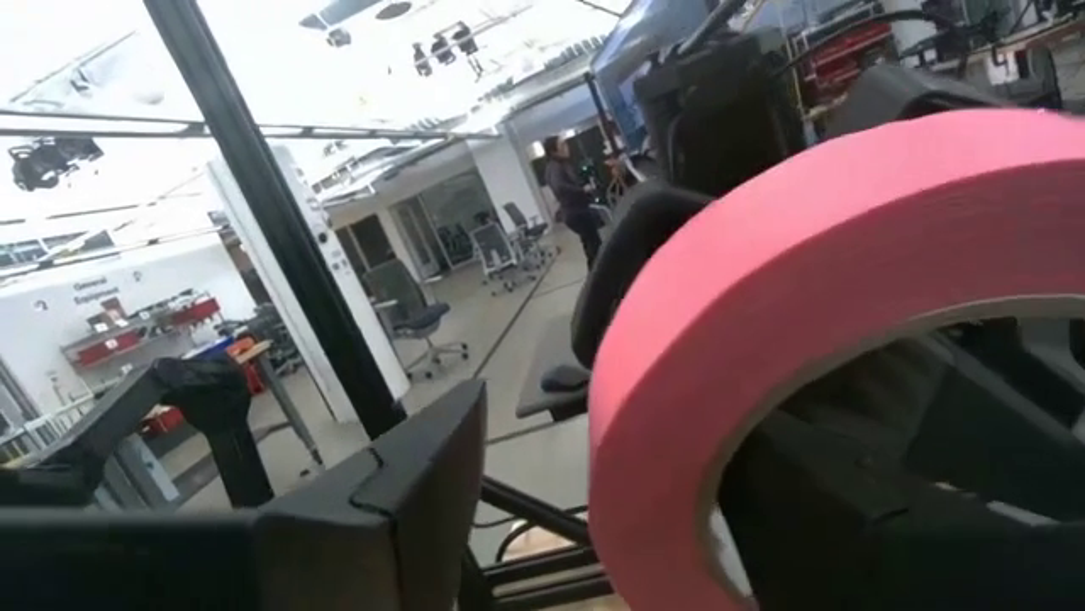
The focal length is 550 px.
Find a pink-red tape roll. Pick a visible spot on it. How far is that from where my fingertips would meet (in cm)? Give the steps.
Where the fingertips would meet: at (597, 401), depth ≈ 10.9 cm
Pink-red tape roll: at (918, 221), depth ≈ 6.8 cm
Forward = object depth − fingertip depth = 6.8 − 10.9 = -4.1 cm
Right of the fingertips ≈ 3.6 cm
Down from the fingertips ≈ -2.9 cm
Distance = √(forward² + right² + down²) = √((-4.1)² + 3.6² + (-2.9)²) = 6.2 cm
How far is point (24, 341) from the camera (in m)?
3.627
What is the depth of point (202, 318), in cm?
430.6
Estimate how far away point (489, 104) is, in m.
5.065
